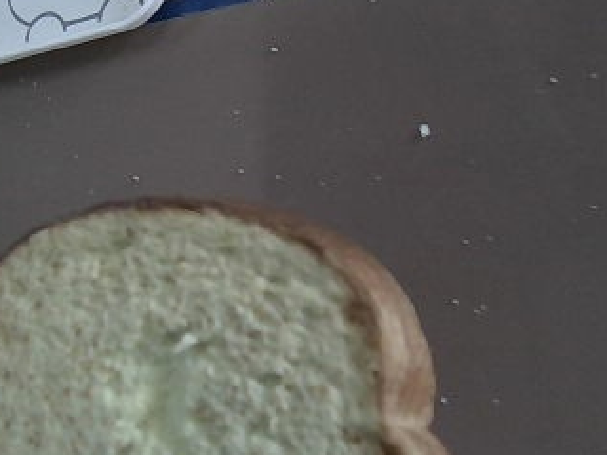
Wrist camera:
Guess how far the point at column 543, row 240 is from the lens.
32.9 centimetres

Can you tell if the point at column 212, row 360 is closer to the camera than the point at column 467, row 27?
Yep

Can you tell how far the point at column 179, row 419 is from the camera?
14.7 centimetres

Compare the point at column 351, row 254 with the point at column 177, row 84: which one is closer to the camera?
The point at column 351, row 254

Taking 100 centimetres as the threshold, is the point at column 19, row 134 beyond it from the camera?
Nope

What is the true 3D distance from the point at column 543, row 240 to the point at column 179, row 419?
21.4 centimetres

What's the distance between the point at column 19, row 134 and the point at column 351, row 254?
38.3 centimetres

